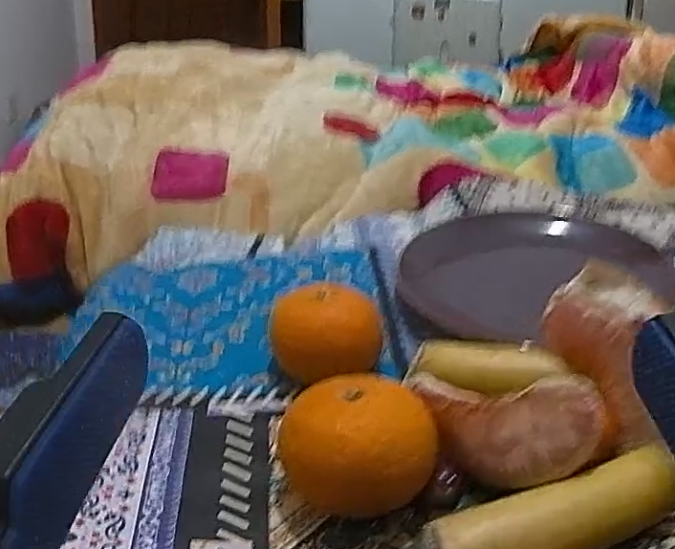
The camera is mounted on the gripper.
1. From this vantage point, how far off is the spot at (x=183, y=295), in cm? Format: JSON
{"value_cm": 41}
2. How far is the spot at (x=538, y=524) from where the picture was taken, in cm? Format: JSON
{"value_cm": 20}
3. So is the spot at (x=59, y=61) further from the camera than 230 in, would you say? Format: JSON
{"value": false}
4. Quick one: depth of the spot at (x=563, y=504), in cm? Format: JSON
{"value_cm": 20}
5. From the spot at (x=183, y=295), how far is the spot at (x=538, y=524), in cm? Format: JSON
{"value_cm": 29}
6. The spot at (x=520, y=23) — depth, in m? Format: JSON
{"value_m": 2.09}
